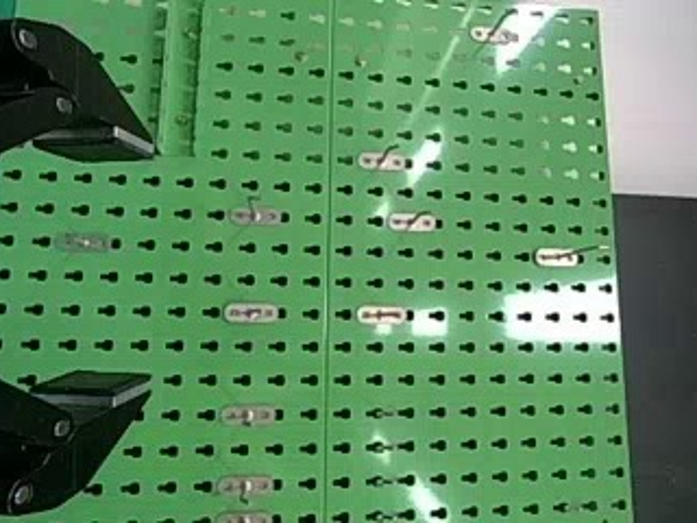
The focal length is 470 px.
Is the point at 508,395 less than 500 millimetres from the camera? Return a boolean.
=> False
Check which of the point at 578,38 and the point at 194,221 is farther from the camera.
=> The point at 578,38
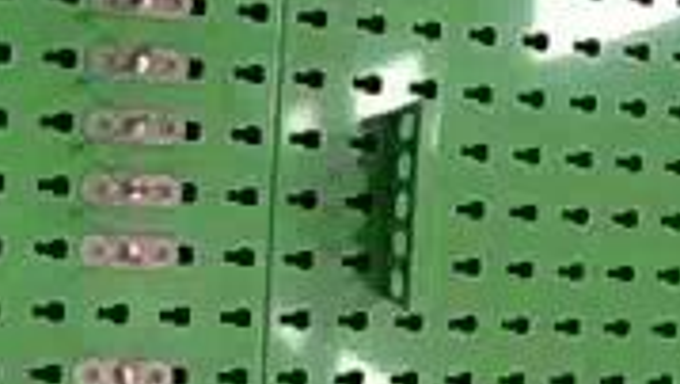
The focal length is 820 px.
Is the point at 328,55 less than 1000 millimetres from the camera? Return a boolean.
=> True
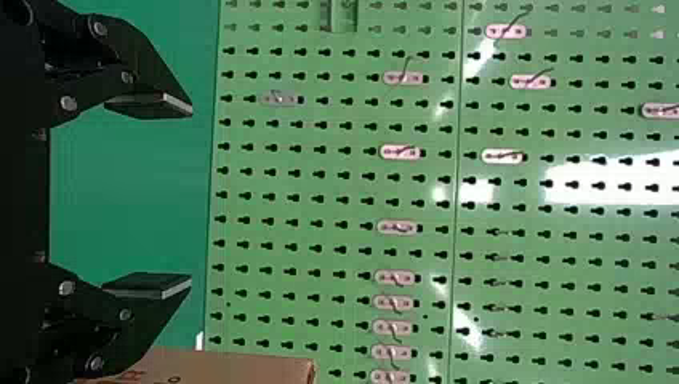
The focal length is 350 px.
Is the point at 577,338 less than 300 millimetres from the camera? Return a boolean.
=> False
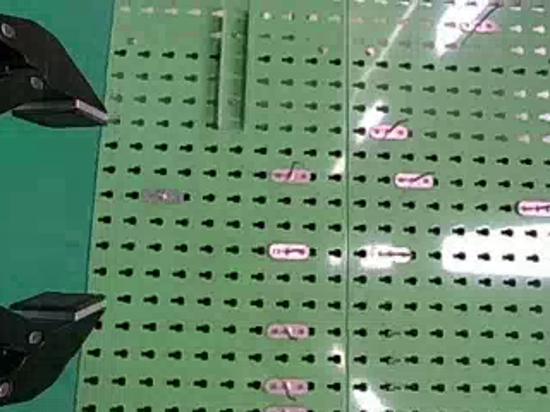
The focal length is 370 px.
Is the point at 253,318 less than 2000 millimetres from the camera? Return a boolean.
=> True
